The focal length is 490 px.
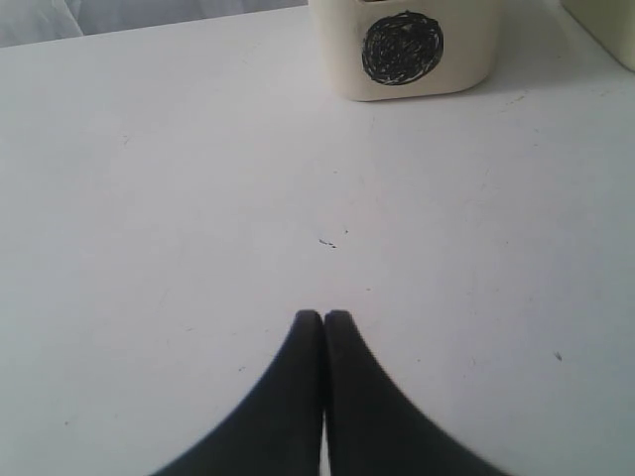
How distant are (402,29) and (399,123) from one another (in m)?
0.074

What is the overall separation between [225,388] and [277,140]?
22.0 centimetres

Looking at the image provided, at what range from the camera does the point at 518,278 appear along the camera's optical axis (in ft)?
0.838

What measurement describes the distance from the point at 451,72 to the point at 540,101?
0.073 m

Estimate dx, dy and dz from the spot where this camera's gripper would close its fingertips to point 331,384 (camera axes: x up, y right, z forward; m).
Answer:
(0.002, 0.001, -0.033)

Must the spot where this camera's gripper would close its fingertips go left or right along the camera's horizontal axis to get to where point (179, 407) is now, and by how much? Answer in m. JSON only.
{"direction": "left", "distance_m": 0.065}

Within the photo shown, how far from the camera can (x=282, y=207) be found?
329 millimetres

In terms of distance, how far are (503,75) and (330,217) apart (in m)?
0.220

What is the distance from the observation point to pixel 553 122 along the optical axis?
1.170ft

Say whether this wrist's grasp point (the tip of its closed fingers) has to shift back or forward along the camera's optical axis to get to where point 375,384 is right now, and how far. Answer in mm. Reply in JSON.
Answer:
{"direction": "back", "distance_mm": 36}

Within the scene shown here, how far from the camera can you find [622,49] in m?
0.381

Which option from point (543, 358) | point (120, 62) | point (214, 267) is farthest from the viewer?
point (120, 62)

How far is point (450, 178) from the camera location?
1.068 ft

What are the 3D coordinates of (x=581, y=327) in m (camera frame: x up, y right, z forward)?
(-0.052, 0.123, 0.229)

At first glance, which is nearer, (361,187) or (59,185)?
(361,187)

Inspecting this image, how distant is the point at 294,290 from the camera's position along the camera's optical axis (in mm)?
272

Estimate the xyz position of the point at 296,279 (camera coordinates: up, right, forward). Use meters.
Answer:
(-0.036, -0.011, 0.277)

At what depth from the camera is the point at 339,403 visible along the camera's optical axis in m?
0.079

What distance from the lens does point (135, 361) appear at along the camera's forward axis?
0.252 metres

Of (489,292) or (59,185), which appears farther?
(59,185)

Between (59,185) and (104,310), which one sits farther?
(59,185)

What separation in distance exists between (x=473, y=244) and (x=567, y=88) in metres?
0.193

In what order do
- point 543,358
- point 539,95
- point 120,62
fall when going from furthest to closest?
point 120,62
point 539,95
point 543,358

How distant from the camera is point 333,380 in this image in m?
0.086

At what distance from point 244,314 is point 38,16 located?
642 millimetres

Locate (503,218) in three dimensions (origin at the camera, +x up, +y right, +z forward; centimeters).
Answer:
(-0.2, 11.1, 29.0)

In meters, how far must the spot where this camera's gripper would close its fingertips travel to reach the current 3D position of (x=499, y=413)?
0.123
